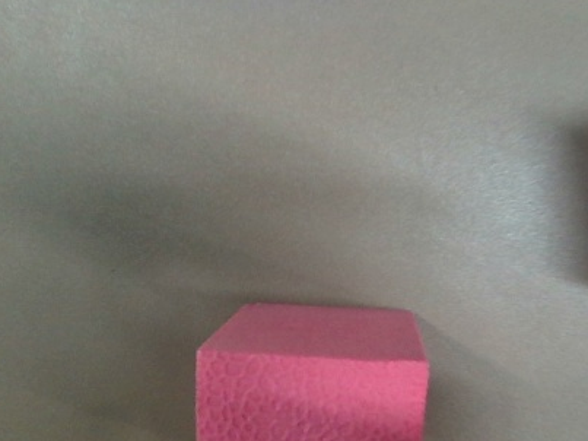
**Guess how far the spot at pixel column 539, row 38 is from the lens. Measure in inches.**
7.2 in

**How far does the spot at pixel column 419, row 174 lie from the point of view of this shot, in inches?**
7.4 in

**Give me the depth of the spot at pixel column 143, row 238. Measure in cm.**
20.2 cm

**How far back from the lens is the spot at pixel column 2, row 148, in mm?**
207 mm

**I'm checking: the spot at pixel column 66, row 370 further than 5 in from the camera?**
yes

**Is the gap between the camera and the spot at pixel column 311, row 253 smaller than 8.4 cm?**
no

